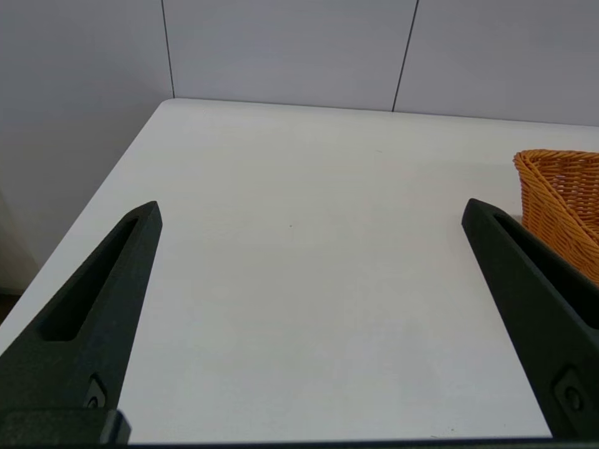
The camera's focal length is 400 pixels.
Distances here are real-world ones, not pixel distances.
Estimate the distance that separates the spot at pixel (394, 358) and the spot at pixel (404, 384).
Around 2.3 centimeters, point to point.
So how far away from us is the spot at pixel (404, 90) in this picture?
The depth is 70.4 centimeters.
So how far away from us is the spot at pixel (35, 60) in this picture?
I'd estimate 66.5 centimeters.
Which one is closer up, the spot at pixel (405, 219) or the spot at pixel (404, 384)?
The spot at pixel (404, 384) is in front.
